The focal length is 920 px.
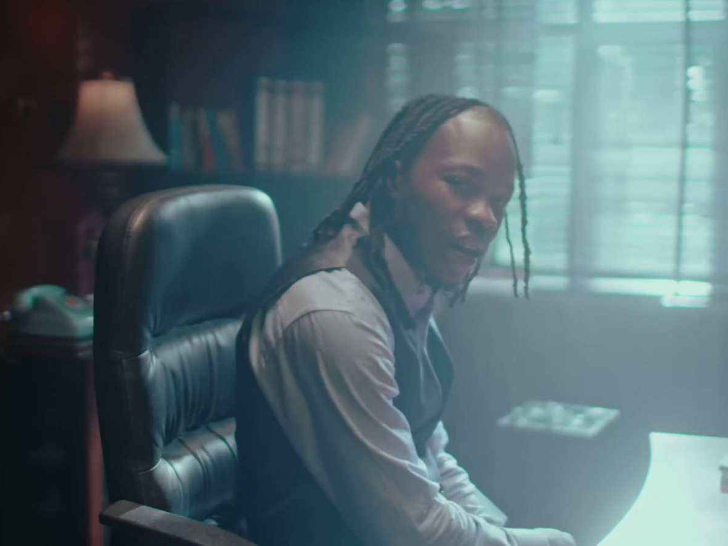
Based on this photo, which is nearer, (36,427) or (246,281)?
(246,281)

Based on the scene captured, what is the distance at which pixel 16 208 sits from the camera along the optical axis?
286 cm

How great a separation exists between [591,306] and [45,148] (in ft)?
5.93

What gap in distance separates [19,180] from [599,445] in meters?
1.93

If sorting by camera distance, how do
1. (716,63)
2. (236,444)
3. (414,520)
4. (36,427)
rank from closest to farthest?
(414,520) → (236,444) → (36,427) → (716,63)

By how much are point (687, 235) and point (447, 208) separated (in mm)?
1779

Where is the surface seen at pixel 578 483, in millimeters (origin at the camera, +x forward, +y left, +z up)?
(2628, -615, -603)

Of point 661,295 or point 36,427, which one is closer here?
point 36,427

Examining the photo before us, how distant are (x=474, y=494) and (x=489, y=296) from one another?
1417 mm

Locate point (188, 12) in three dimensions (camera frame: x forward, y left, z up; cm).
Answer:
(318, 61, 90)

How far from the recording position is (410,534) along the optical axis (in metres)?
1.17

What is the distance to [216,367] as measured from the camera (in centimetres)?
148

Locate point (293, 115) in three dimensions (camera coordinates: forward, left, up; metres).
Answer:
(3.12, 0.24, 0.53)

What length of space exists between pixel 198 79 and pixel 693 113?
1650 millimetres

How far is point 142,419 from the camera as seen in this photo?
1.29 meters

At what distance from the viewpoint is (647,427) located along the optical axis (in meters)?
2.89

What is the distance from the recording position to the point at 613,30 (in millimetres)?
2886

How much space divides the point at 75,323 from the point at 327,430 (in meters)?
1.32

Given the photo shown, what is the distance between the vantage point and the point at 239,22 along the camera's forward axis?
319 centimetres

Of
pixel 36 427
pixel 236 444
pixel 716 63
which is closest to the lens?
pixel 236 444

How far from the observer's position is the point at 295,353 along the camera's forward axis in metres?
1.20

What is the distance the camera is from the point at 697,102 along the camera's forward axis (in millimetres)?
2819
